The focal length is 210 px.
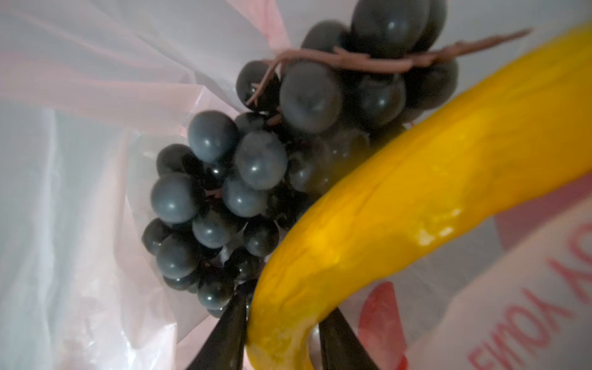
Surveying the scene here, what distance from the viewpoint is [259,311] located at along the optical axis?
73 mm

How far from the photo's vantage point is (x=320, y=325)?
8.1 centimetres

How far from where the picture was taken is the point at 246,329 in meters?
0.074

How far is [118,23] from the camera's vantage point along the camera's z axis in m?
0.156

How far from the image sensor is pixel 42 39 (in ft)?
0.559

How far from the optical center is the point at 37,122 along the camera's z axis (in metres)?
0.168

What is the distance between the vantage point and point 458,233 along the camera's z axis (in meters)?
0.056

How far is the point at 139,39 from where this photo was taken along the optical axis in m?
0.152
